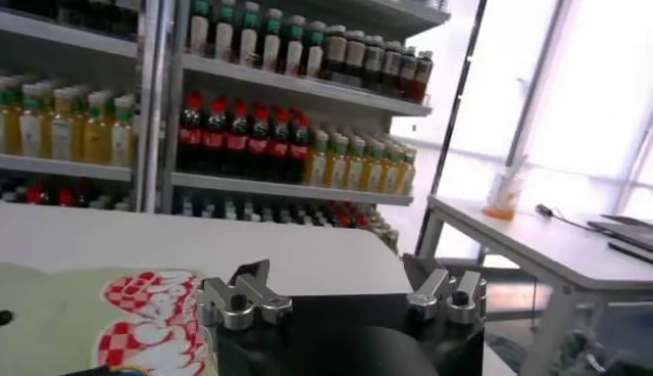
Operator: Estimate the distance from the camera to the point at [592, 127].
A: 242 cm
B: 154 cm
C: 383 cm
D: 604 cm
Robot: A
Operator: At what distance from the camera does the point at [4, 143] appear?
A: 43 cm
B: 91 cm
C: 193 cm
D: 408 cm
Robot: B
Operator: Distance of the point at [532, 185] from the lens?
A: 138 cm
B: 242 cm
Robot: B
Operator: At what distance from the camera does the point at [146, 187] appear?
A: 49 cm
B: 93 cm
Robot: B
Operator: How far does the point at [297, 27] sit from the point at [532, 185]?
A: 211 cm
B: 297 cm
C: 149 cm
D: 106 cm
Robot: A
Operator: Let me know the depth of the point at [621, 82].
A: 483 cm
B: 237 cm
C: 117 cm
D: 57 cm
Robot: B
